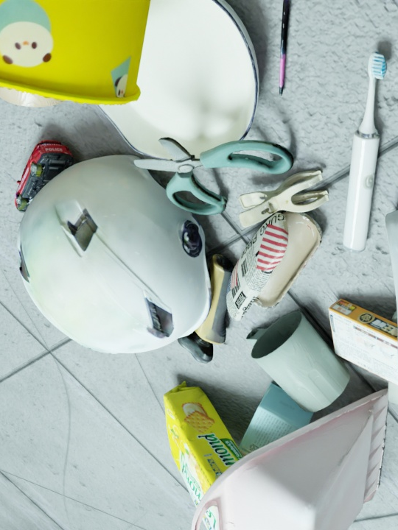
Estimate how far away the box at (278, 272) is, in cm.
79.0
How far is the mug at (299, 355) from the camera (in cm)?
87.5
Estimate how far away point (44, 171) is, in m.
0.85
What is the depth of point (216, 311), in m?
0.86
